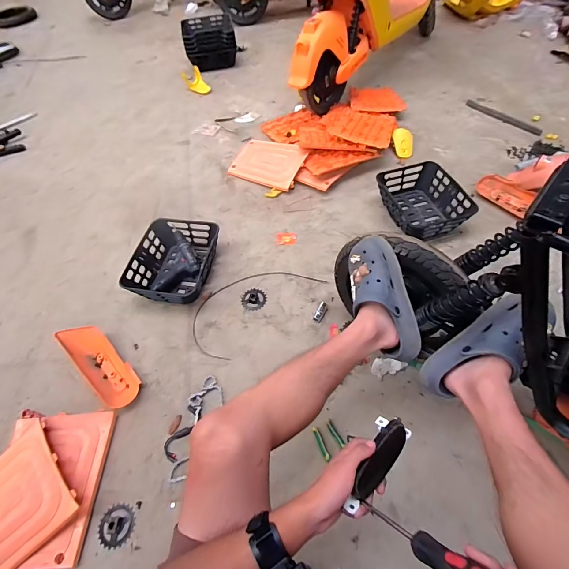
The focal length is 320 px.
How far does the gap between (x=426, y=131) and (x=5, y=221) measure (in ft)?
6.67

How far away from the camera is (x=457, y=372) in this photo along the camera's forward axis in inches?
24.28

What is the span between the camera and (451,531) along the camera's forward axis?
28.56 inches

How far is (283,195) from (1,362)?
115.3 cm

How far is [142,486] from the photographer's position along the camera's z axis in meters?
0.83

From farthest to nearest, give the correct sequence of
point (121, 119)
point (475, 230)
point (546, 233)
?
point (121, 119) > point (475, 230) > point (546, 233)

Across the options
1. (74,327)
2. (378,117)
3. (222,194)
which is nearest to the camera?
(74,327)

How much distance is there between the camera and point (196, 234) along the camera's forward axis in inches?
48.55

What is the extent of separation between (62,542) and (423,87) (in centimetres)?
243.9

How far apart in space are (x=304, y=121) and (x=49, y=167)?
1.32m

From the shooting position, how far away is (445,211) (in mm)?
1256

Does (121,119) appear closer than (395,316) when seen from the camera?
No

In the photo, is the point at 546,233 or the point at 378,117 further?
the point at 378,117

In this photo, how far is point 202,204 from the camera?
143.8 centimetres

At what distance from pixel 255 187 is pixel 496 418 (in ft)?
4.03

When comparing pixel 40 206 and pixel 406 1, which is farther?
pixel 406 1

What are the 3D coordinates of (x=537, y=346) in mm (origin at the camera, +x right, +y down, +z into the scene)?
(394, 97, 507)

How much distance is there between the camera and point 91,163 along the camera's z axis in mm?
1623

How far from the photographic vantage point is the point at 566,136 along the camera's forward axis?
1.54 m

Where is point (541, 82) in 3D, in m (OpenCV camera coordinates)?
(1.507, -1.186, 1.903)

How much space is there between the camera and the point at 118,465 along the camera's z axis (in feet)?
2.81

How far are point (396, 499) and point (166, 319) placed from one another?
0.84 meters

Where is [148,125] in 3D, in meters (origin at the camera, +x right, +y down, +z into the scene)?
(-0.778, -0.912, 1.855)
